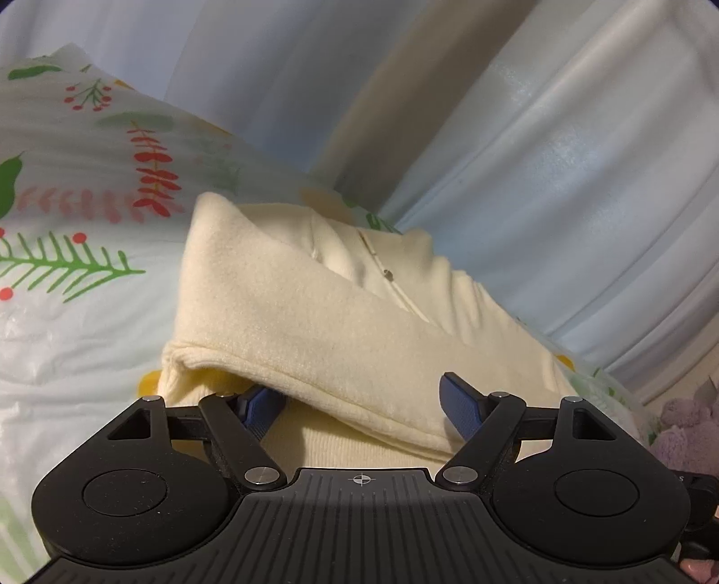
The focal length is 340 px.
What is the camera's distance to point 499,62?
0.276 meters

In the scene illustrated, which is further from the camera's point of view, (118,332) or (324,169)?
(324,169)

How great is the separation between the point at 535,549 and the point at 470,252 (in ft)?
1.412

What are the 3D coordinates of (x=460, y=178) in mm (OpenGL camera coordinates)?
(119, 140, -369)

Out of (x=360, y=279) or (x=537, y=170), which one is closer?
(x=360, y=279)

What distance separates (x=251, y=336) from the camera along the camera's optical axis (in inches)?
5.54

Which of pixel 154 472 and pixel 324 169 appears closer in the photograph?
pixel 154 472

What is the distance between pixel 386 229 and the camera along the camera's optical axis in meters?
0.346

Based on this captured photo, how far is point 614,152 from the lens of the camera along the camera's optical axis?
0.308 metres

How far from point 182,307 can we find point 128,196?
11.9cm

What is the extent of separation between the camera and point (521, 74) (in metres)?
0.279

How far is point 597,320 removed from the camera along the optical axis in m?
0.474

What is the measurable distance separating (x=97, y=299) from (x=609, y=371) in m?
0.769

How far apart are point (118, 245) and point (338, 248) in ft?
0.534

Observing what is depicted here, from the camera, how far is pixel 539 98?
0.286 meters

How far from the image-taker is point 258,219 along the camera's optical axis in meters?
0.234

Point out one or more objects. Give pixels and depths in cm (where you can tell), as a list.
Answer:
- small cream fleece garment (315,305)
- zip (388,272): 28.7 cm
- floral sheet (81,224): 14.8 cm

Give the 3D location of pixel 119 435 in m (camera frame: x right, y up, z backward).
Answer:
(-0.065, -0.037, -0.068)
